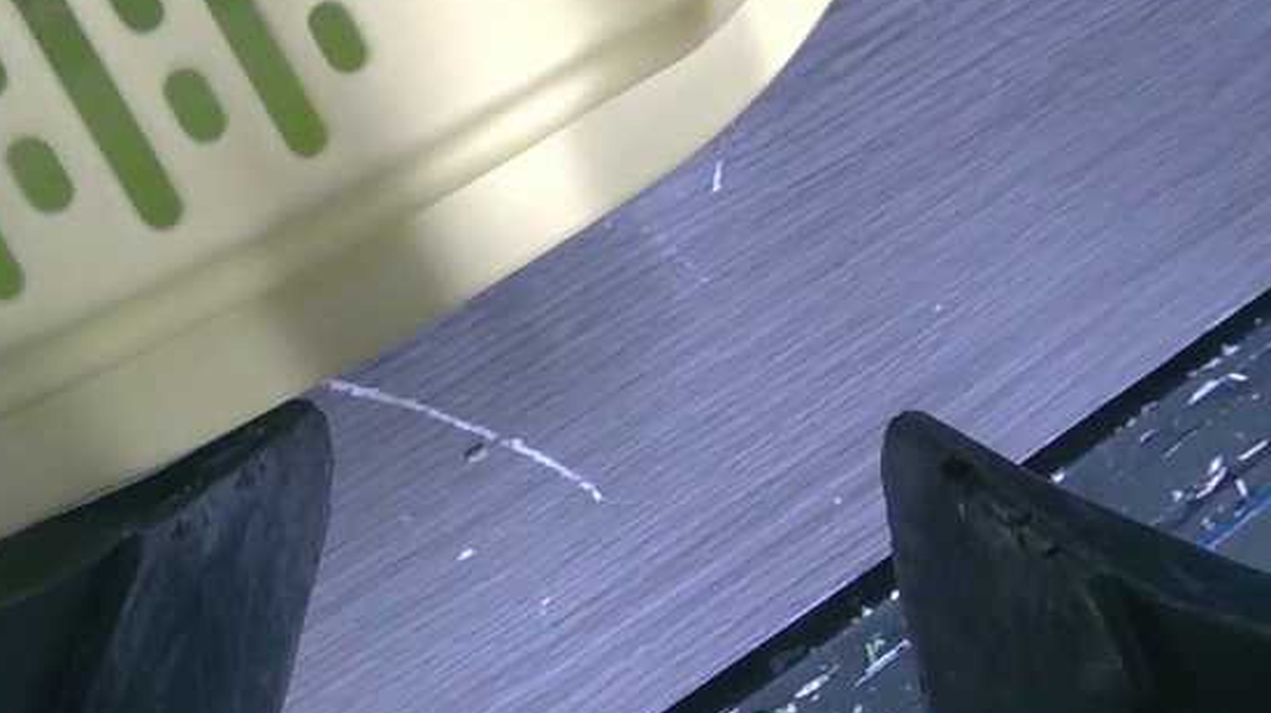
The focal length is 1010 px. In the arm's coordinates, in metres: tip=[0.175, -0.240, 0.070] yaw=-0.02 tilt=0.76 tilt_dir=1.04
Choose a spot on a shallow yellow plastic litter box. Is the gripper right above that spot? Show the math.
Shallow yellow plastic litter box: at (173, 42)
Spot straight below the gripper: (492, 342)
Gap right in the picture ≈ -0.055 m
Gap up in the picture ≈ 0.053 m
Picture right, in the arm's axes = (cos(yaw), sin(yaw)) = (cos(-0.02), sin(-0.02)) = (1.000, -0.020)
Picture up, in the arm's axes = (-sin(yaw), cos(yaw)) = (0.020, 1.000)
Move = gap right × picture right + gap up × picture up = -0.055 × (1.000, -0.020) + 0.053 × (0.020, 1.000) = (-0.054, 0.054) m
Target = tip + move = (0.175, -0.240) + (-0.054, 0.054) = (0.121, -0.186) m
Distance to move = √((-0.054)² + 0.054²) = 0.076 m
Lined up (within 0.02 m)? 0.076 ≥ 0.02, so no
